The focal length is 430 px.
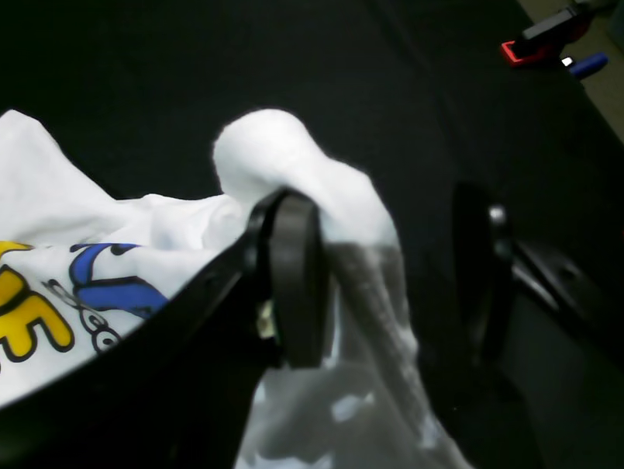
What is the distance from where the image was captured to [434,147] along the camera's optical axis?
36.4cm

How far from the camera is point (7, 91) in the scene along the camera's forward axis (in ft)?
1.266

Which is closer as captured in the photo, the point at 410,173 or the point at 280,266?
the point at 280,266

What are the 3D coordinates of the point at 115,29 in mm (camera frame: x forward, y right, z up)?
(422, -177, 190)

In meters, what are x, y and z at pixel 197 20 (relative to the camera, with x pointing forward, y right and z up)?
(0.430, -0.109, 0.208)

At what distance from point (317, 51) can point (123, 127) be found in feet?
0.608

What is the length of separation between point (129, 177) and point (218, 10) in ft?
0.666

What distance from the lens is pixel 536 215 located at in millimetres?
334

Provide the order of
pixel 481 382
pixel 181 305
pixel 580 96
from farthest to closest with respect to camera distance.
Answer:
pixel 580 96
pixel 481 382
pixel 181 305

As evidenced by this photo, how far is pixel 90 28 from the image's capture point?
422mm

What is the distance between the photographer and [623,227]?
326mm

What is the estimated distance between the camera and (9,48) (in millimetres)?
407

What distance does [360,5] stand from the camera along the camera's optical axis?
0.443 m

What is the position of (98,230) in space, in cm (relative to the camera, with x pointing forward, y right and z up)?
(32.1, -14.3, 0.3)

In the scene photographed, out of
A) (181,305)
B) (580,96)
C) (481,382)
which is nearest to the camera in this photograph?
(181,305)

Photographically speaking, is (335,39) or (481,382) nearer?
(481,382)

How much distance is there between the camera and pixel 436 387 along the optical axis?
28.2 cm

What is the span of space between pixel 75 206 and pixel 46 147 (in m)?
0.061

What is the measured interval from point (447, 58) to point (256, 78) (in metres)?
0.190

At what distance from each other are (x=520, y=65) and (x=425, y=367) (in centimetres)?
32.1

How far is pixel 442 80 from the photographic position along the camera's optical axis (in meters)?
0.397

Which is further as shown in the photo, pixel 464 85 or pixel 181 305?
pixel 464 85
